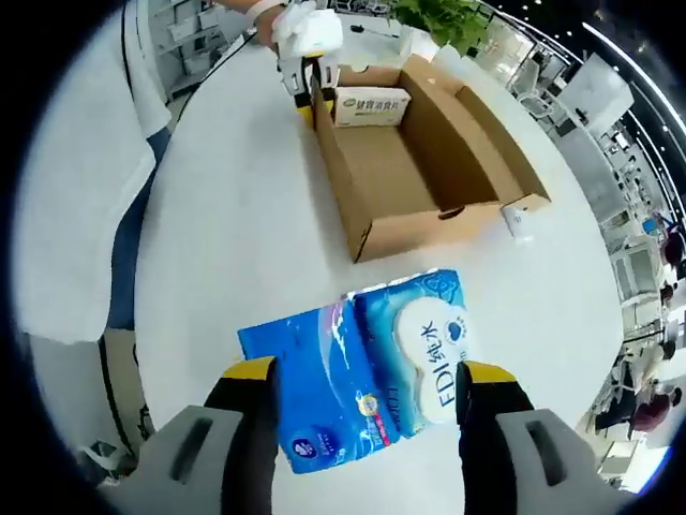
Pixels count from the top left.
Between the open cardboard shoe box located at (413,161) and the white round table located at (225,225), the one closer to the camera is the white round table.
The camera depth at pixel (482,199) is 0.234 m.
From the white round table located at (225,225) to pixel (326,143) it is 0.169 m.
